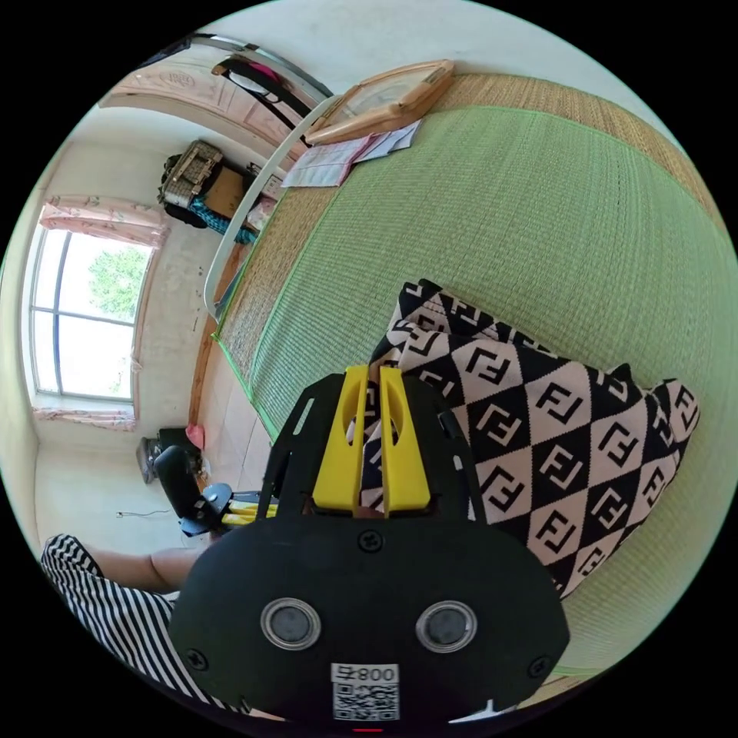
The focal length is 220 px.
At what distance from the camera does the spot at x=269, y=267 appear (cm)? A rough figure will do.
Close to 57 cm.
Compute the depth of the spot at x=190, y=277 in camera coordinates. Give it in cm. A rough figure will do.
Maybe 198 cm.
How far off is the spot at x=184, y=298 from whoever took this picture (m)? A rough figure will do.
The depth is 2.04 m.
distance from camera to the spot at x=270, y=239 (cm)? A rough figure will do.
It's roughly 59 cm from the lens.
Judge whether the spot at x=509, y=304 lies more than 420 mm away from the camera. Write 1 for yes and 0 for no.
0
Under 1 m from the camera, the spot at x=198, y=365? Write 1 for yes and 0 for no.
0
